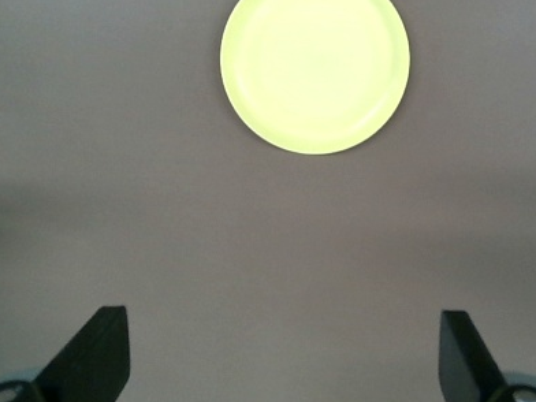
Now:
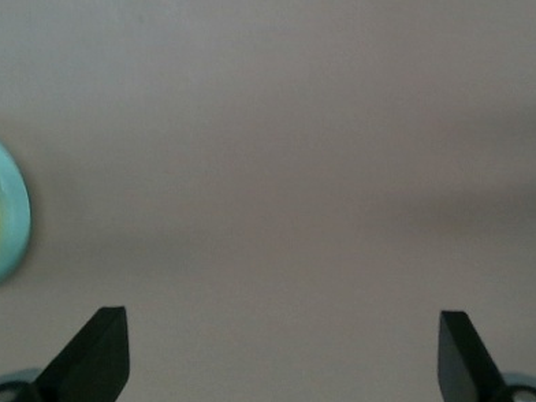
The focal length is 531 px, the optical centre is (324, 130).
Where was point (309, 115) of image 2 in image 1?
[179, 20]
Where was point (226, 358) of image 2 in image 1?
[57, 235]
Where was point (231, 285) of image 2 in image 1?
[76, 165]
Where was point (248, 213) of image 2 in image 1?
[104, 100]
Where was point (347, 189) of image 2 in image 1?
[201, 96]
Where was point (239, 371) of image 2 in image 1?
[68, 249]
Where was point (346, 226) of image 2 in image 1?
[193, 130]
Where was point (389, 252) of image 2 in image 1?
[227, 162]
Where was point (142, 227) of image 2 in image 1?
[0, 93]
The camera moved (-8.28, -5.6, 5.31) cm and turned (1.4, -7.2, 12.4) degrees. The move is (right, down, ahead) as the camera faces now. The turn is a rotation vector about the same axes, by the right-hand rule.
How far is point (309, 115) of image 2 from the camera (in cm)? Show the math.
Same point in image 1: (179, 20)
Lens distortion: small
Corrected for the turn = (179, 20) rotated by (-1.4, 7.2, -12.4) degrees = (231, 62)
Shift in x = 231 − 309 = -78 px
Pixels from centre = 231 − 324 = -93 px
Depth = (focal length × move right − pixels from centre × move ahead) ÷ shift = (531 × (-8.28) − (-93) × 5.31) ÷ (-78) = (-4396.68 − (-493.83)) ÷ (-78) = -3902.85 ÷ (-78) = 50.0 cm
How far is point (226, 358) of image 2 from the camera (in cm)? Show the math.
Same point in image 1: (57, 235)
Lens distortion: small
Corrected for the turn = (57, 235) rotated by (-1.4, 7.2, -12.4) degrees = (162, 289)
Shift in y = 289 − 358 = -69 px
Pixels from centre = 289 − 130 = 159 px
Depth = (focal length × move down − pixels from centre × move ahead) ÷ shift = (531 × (-5.6) − 159 × 5.31) ÷ (-69) = (-2973.6 − 844.29) ÷ (-69) = -3817.89 ÷ (-69) = 55.3 cm
